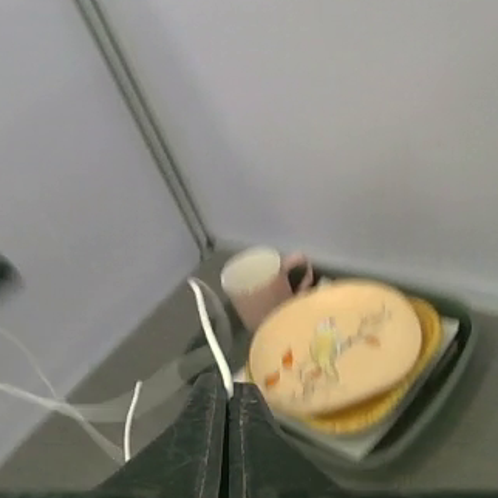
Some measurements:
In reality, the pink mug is 106mm wide.
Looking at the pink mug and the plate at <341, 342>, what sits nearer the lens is the plate.
